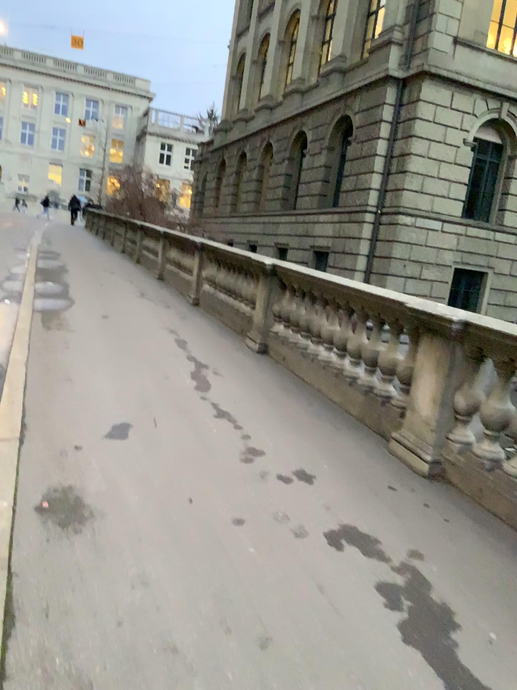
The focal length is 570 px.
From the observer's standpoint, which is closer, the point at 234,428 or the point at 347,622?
the point at 347,622

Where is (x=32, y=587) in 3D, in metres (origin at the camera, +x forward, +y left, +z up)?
(2.19, 0.86, -0.95)

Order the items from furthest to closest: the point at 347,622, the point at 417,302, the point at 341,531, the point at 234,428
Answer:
the point at 234,428 > the point at 417,302 > the point at 341,531 > the point at 347,622

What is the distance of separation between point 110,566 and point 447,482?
2171mm

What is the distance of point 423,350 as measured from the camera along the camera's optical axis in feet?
12.5

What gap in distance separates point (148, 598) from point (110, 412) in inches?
80.0

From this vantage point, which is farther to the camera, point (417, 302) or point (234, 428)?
point (234, 428)

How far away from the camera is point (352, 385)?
15.8 feet

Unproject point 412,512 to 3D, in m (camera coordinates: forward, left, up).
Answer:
(3.20, -0.86, -0.97)

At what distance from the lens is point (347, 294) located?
4926 mm

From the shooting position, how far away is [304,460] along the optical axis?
3.73m

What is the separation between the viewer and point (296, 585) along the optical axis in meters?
2.44

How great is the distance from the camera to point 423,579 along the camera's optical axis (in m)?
2.60

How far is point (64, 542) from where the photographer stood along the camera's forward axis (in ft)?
8.25

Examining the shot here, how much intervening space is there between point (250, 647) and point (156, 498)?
3.65 ft

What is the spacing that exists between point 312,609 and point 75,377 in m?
3.06

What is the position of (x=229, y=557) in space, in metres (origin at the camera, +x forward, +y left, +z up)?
(2.57, 0.13, -0.99)

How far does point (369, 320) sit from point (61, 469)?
107 inches

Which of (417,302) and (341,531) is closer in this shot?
(341,531)

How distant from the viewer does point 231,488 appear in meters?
3.24

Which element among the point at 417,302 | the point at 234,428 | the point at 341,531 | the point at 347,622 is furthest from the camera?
the point at 234,428

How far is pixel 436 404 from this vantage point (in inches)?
146

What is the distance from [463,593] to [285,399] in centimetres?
260
